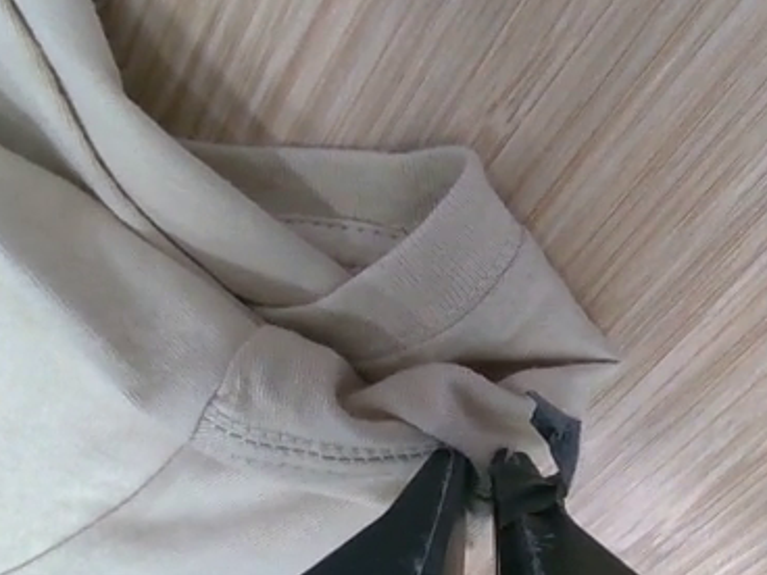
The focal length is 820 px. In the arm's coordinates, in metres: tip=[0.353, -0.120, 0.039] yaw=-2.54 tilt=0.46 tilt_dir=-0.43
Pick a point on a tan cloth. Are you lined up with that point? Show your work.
Tan cloth: pixel (126, 353)
Spot straight below the gripper: (481, 465)
Gap right in the image ≈ -0.070 m
Gap up in the image ≈ 0.016 m
Image right, in the arm's axes = (cos(yaw), sin(yaw)) = (cos(-2.54), sin(-2.54)) = (-0.824, -0.566)
Image up, in the arm's axes = (-sin(yaw), cos(yaw)) = (0.566, -0.824)
Move = gap right · image right + gap up · image up = -0.070 · (-0.824, -0.566) + 0.016 · (0.566, -0.824) = (0.067, 0.026) m
Goal = tip + move = (0.353, -0.120) + (0.067, 0.026) = (0.420, -0.094) m
Length of the move = √(0.067² + 0.026²) = 0.072 m
Lined up (within 0.02 m)? 0.072 ≥ 0.02, so no
